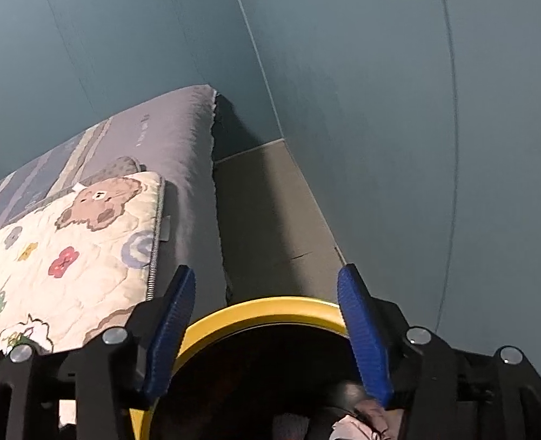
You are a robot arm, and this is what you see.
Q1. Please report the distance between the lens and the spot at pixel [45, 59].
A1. 1.29m

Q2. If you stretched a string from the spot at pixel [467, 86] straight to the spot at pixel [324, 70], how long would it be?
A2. 0.37m

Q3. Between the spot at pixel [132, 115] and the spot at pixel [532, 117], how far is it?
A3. 1.54m

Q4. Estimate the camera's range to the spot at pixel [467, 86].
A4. 0.18m

